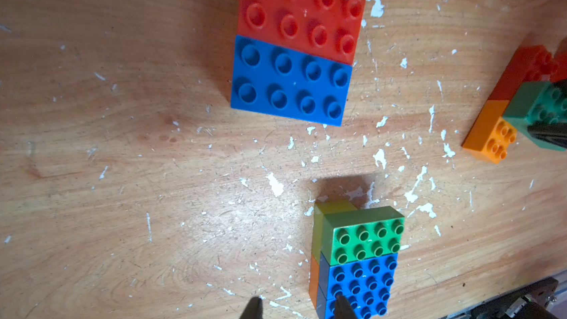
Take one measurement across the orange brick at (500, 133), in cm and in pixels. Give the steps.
Real size ≈ 4.5 cm
Edges: (476, 120), (514, 141)
Apparent size = √((514 - 476)² + (141 - 120)²) = 43 px
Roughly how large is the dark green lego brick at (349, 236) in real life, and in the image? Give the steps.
Real size ≈ 6.5 cm
Edges: (321, 240), (403, 230)
Apparent size = √((403 - 321)² + (240 - 230)²) = 83 px
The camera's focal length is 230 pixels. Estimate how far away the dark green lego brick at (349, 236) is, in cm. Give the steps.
Distance from the camera = focal length · real size / apparent size = 230 · 6.5 / 83 = 18.0 cm
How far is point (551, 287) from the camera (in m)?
0.396
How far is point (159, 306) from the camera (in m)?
0.182
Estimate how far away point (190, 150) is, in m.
0.152
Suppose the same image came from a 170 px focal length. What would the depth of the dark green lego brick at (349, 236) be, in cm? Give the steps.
Distance from the camera = focal length · real size / apparent size = 170 · 6.5 / 83 = 13.3 cm
